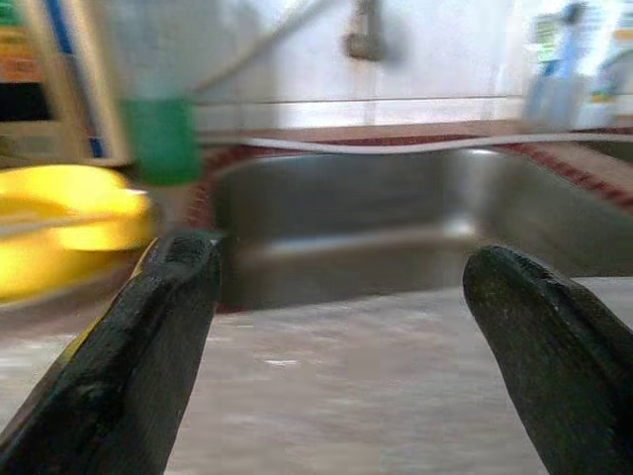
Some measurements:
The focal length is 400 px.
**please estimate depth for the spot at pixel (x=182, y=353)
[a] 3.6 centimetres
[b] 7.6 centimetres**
[b]

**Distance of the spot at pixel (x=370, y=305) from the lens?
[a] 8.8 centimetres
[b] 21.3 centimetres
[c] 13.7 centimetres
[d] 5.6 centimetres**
[b]

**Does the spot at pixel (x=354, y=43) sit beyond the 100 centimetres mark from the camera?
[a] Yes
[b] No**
[b]

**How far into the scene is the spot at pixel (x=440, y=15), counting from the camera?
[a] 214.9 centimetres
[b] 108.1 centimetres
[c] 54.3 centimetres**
[c]

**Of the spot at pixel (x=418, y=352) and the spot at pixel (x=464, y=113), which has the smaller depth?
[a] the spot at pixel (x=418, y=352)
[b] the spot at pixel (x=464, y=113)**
[a]

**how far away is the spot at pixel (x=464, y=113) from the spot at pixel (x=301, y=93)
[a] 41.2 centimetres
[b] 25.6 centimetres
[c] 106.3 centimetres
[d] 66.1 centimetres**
[b]

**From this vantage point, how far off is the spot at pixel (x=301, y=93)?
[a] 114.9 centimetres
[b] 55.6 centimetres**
[b]

